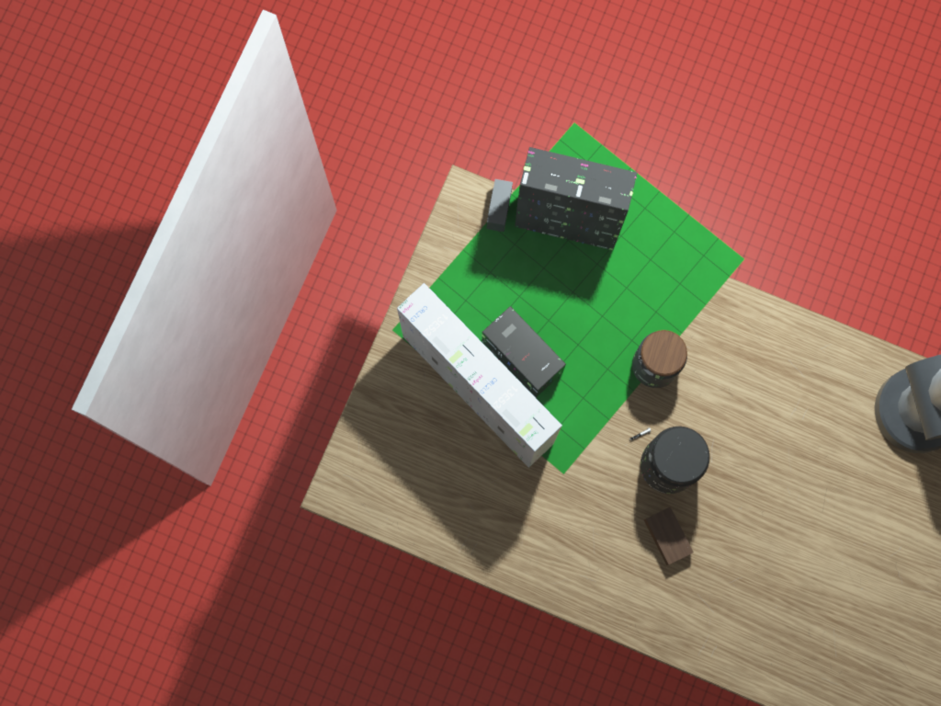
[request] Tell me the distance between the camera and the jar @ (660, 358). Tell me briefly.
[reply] Looks like 2.19m.
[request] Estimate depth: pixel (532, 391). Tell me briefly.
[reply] Somewhere near 2.26m.
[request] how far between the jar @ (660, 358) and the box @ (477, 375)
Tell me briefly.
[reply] About 0.29m, straight-line.
